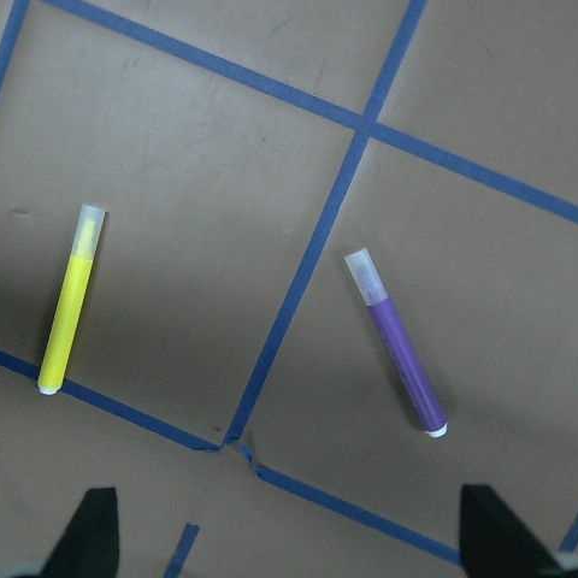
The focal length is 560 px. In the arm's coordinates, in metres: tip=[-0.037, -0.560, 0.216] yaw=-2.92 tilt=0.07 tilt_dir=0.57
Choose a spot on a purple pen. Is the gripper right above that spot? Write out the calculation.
Purple pen: pixel (381, 306)
Going straight down, the gripper lands at: (288, 335)
Offset right in the picture ≈ 0.060 m
Offset up in the picture ≈ 0.020 m
Picture right, in the arm's axes = (cos(yaw), sin(yaw)) = (cos(-2.92), sin(-2.92)) = (-0.976, -0.220)
Picture up, in the arm's axes = (-sin(yaw), cos(yaw)) = (0.220, -0.976)
Move = offset right * picture right + offset up * picture up = 0.060 * (-0.976, -0.220) + 0.020 * (0.220, -0.976) = (-0.054, -0.033) m
New position = tip + move = (-0.037, -0.560) + (-0.054, -0.033) = (-0.091, -0.593) m
Distance to move = sqrt((-0.054)^2 + (-0.033)^2) = 0.063 m
Lined up (within 0.02 m)? 0.063 >= 0.02, so no
